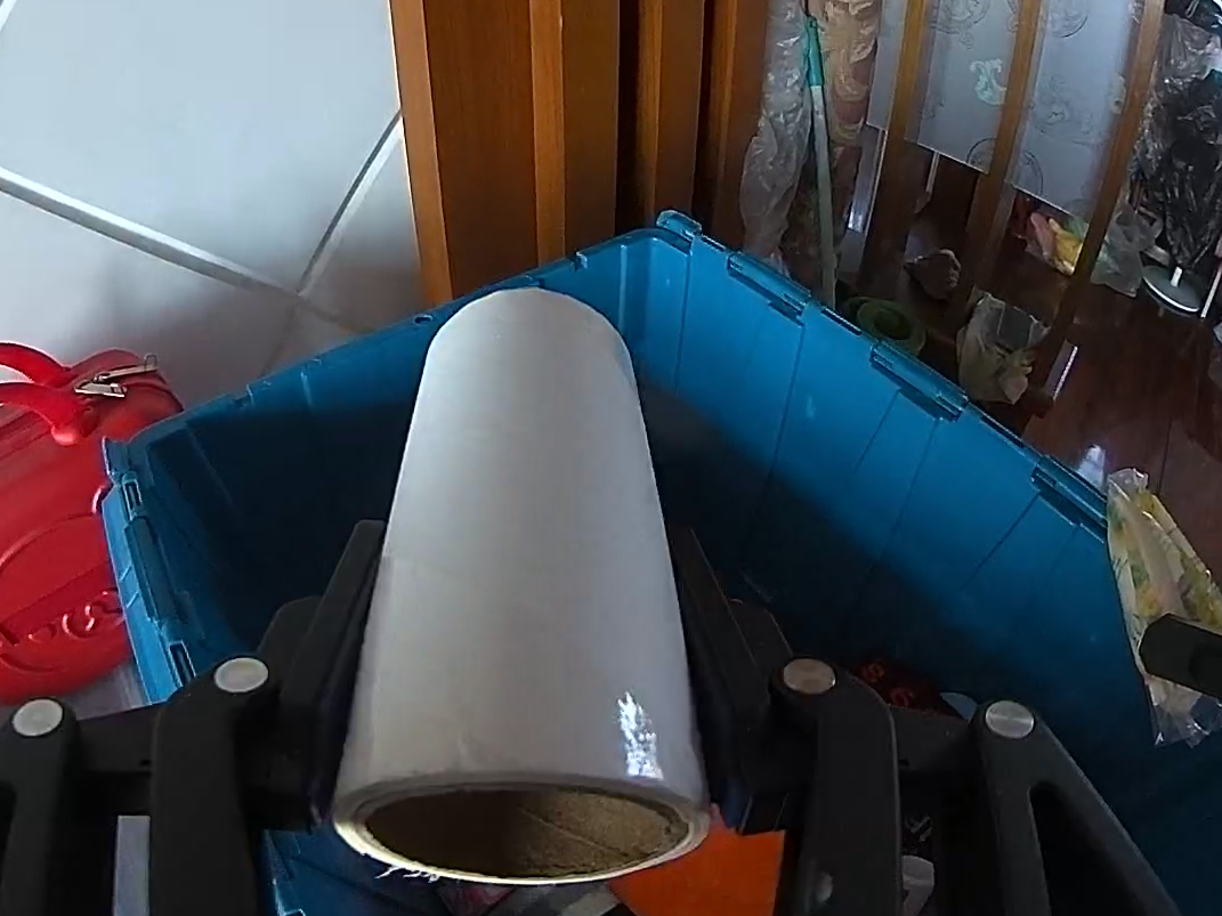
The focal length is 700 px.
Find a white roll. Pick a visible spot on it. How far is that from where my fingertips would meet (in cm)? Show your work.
Where the fingertips would meet: at (516, 547), depth ≈ 13.1 cm
White roll: at (522, 731), depth ≈ 6.4 cm
Forward = object depth − fingertip depth = 6.4 − 13.1 = -6.7 cm
Right of the fingertips ≈ 0.1 cm
Down from the fingertips ≈ 0.2 cm
Total distance = √(forward² + right² + down²) = √((-6.7)² + 0.1² + 0.2²) = 6.7 cm
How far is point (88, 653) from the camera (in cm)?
48.1
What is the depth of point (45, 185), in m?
0.497
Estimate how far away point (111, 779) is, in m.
0.061
